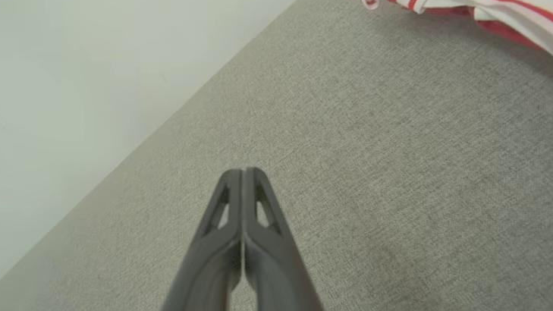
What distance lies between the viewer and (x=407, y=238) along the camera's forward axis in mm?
181

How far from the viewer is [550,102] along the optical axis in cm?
17.9

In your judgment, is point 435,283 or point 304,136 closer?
point 435,283

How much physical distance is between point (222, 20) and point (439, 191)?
0.506 metres

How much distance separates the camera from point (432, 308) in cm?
15.8

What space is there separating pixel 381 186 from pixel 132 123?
0.551 meters

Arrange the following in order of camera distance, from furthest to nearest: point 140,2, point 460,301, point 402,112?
point 140,2, point 402,112, point 460,301

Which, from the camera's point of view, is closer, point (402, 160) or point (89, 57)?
point (402, 160)

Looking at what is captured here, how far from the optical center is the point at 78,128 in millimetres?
636

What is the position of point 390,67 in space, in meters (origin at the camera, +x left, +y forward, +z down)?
(-0.077, 0.259, -0.060)

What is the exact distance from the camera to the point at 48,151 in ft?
2.115

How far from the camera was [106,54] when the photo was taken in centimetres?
58.9

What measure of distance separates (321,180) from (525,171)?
0.352ft

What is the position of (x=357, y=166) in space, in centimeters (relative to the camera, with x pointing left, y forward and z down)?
(-4.9, 22.6, 0.6)

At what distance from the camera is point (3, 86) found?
577 mm

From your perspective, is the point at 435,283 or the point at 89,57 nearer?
the point at 435,283

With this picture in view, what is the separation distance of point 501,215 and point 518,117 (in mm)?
52

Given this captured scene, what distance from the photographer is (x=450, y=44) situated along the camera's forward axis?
23.9cm

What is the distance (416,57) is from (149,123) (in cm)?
52.1

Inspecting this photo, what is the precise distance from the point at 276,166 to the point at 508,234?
0.152 metres

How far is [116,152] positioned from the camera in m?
0.673

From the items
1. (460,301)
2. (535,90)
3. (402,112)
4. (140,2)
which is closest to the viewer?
(460,301)

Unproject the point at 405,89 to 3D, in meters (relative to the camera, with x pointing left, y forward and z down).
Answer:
(-0.081, 0.239, -0.041)
